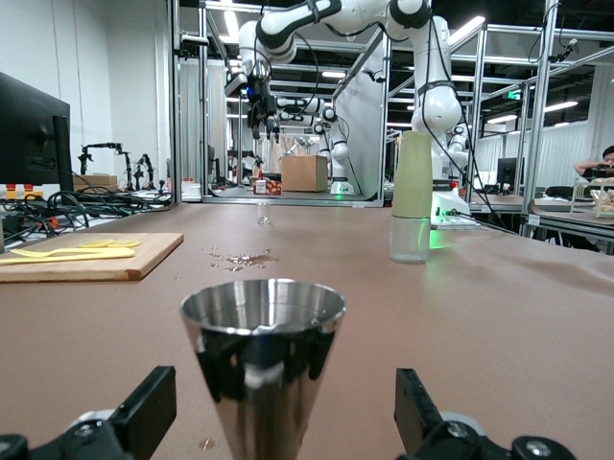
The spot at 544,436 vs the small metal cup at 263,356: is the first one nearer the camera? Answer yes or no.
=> No
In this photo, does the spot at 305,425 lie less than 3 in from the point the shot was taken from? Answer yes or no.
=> No
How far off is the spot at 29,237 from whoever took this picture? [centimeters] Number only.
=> 81.5
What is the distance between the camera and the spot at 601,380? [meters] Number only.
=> 0.287
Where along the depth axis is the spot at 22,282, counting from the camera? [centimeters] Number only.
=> 49.7
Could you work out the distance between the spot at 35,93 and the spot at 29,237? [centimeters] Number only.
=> 70.4
